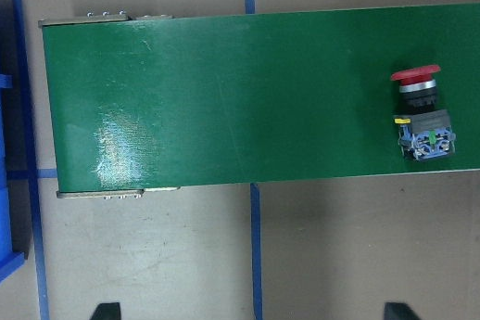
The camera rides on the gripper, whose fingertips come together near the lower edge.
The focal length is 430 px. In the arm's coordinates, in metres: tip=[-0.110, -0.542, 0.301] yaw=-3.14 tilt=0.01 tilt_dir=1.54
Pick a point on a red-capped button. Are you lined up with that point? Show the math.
Red-capped button: at (420, 113)
Where the gripper would land: (234, 177)
Gap right in the image ≈ 0.159 m
Gap up in the image ≈ 0.070 m
Image right, in the arm's axes = (cos(yaw), sin(yaw)) = (cos(-3.14), sin(-3.14)) = (-1.000, -0.002)
Image up, in the arm's axes = (-sin(yaw), cos(yaw)) = (0.002, -1.000)
Move = gap right × image right + gap up × image up = 0.159 × (-1.000, -0.002) + 0.070 × (0.002, -1.000) = (-0.159, -0.070) m
Goal = tip + move = (-0.110, -0.542) + (-0.159, -0.070) = (-0.269, -0.612) m
Distance to move = √((-0.159)² + (-0.070)²) = 0.174 m
Lined up (within 0.02 m)? 0.174 ≥ 0.02, so no
